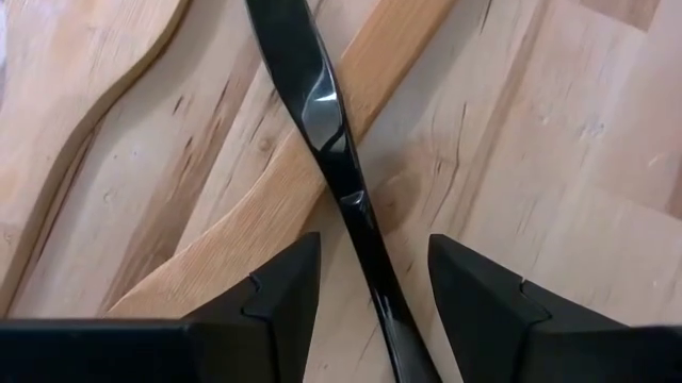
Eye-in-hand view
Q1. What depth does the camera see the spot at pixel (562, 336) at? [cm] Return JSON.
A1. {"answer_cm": 5.0}

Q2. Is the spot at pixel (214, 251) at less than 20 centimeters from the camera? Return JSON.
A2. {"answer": true}

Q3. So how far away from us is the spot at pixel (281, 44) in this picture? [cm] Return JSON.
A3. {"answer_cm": 12.0}

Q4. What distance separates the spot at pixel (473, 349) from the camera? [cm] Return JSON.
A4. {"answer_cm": 7.6}

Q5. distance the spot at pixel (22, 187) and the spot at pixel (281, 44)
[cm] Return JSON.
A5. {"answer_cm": 10.8}

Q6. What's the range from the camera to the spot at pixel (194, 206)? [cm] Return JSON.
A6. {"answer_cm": 12.8}

